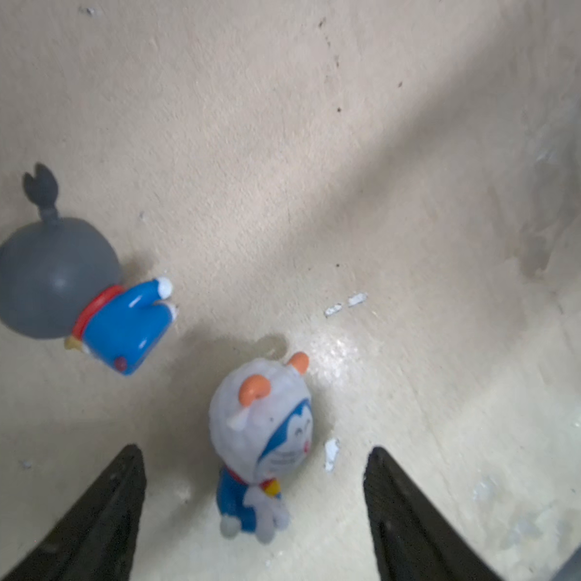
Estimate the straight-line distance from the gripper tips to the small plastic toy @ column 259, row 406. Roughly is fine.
24 millimeters

